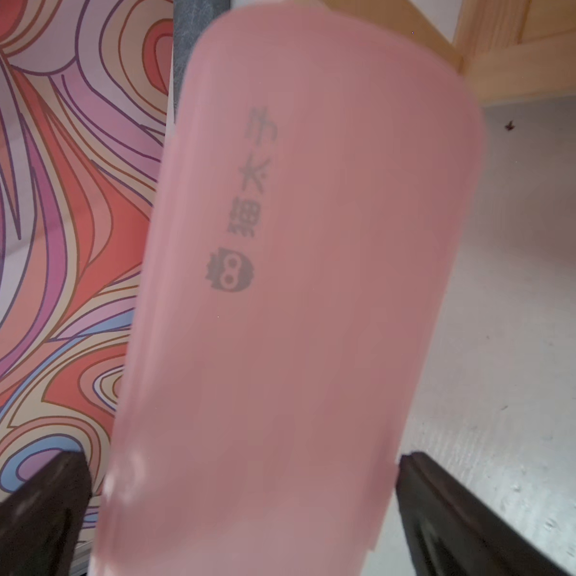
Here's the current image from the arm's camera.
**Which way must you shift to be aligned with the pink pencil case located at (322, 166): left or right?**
right

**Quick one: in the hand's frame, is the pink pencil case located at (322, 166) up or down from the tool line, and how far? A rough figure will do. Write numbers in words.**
three inches up

